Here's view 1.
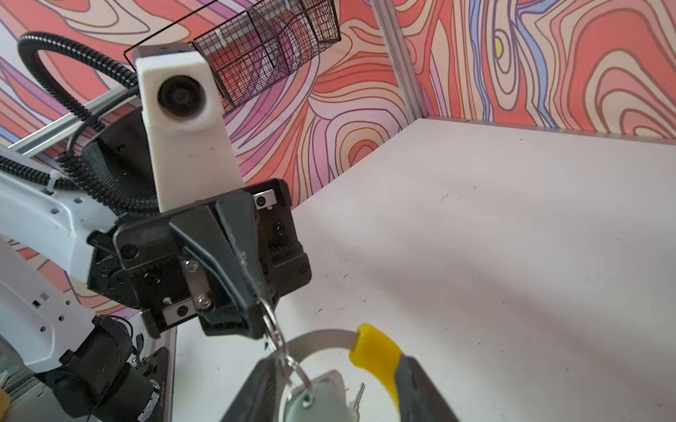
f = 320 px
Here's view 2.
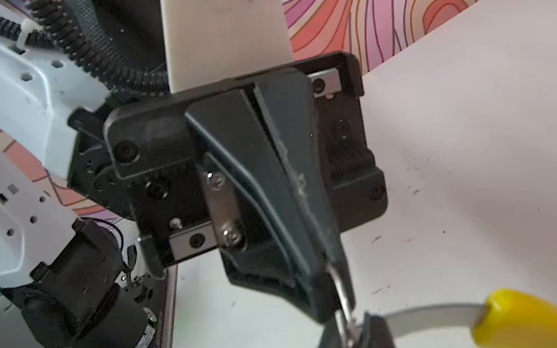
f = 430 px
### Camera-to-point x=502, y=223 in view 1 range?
0.429m

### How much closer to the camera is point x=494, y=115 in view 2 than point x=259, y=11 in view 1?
0.157m

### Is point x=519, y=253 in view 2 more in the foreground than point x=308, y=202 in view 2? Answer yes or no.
No

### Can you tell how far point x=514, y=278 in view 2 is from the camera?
0.330m

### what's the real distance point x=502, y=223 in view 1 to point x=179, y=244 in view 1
0.404m

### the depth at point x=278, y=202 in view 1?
0.212m

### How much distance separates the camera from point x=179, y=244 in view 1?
0.158m

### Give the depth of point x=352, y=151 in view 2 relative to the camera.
0.192m

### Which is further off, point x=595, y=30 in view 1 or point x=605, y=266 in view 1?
Point x=595, y=30 in view 1

